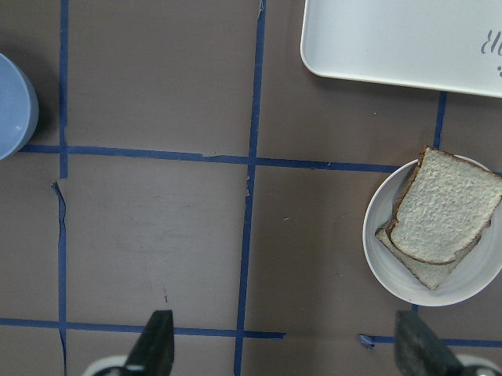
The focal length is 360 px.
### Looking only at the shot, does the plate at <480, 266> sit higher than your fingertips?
Yes

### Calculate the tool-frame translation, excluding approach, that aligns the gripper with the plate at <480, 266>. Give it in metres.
0.294 m right, 0.085 m down

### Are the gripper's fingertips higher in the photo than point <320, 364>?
Yes

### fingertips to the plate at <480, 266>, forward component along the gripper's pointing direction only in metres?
Roughly 0.329 m

